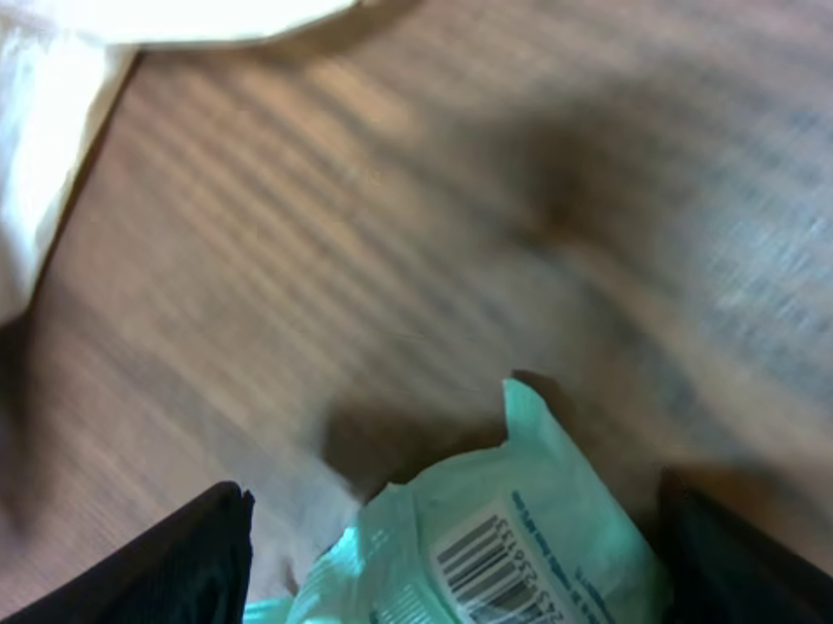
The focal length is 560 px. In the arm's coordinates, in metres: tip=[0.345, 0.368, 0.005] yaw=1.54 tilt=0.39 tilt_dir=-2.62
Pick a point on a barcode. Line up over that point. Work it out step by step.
Barcode: pixel (491, 581)
Spot straight below the gripper: (472, 516)
Error right in the picture ~ 0.005 m
Error up in the picture ~ -0.006 m
Picture right, in the arm's axes = (cos(yaw), sin(yaw)) = (cos(1.54), sin(1.54)) = (0.031, 1.000)
Picture up, in the arm's axes = (-sin(yaw), cos(yaw)) = (-1.000, 0.031)
Move = error right * picture right + error up * picture up = 0.005 * (0.031, 1.000) + (-0.006) * (-1.000, 0.031) = (0.006, 0.005) m
New position = tip + move = (0.345, 0.368) + (0.006, 0.005) = (0.351, 0.373) m
Distance to move = sqrt(0.006**2 + 0.005**2) = 0.008 m
Lined up to begin with (within 0.02 m)? 0.008 < 0.02, so yes
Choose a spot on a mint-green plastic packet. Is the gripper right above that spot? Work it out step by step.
Mint-green plastic packet: pixel (500, 543)
Spot straight below the gripper: (472, 516)
Error right in the picture ~ 0.006 m
Error up in the picture ~ -0.001 m
Picture right, in the arm's axes = (cos(yaw), sin(yaw)) = (cos(1.54), sin(1.54)) = (0.031, 1.000)
Picture up, in the arm's axes = (-sin(yaw), cos(yaw)) = (-1.000, 0.031)
Move = error right * picture right + error up * picture up = 0.006 * (0.031, 1.000) + (-0.001) * (-1.000, 0.031) = (0.001, 0.006) m
New position = tip + move = (0.345, 0.368) + (0.001, 0.006) = (0.346, 0.374) m
Distance to move = sqrt(0.001**2 + 0.006**2) = 0.006 m
Lined up (within 0.02 m)? 0.006 < 0.02, so yes
